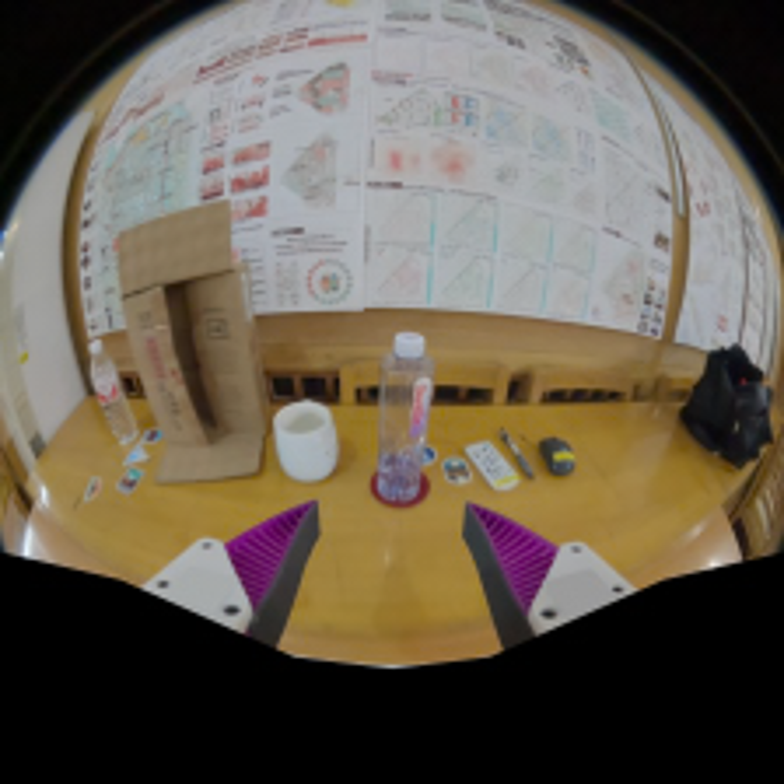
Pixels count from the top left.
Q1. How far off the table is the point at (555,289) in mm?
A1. Approximately 262 millimeters.

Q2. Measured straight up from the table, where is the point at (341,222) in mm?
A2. Approximately 357 millimeters.

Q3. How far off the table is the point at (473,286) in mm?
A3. Approximately 245 millimeters.

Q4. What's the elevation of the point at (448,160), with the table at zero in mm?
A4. Approximately 490 millimeters.

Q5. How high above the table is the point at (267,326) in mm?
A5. Approximately 150 millimeters.

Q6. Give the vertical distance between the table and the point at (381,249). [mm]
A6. Approximately 305 millimeters.

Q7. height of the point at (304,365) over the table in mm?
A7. Approximately 58 millimeters.

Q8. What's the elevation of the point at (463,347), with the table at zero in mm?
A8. Approximately 107 millimeters.

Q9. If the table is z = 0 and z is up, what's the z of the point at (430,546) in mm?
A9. Approximately 0 millimeters.

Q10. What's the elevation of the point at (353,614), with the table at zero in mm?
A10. Approximately 0 millimeters.

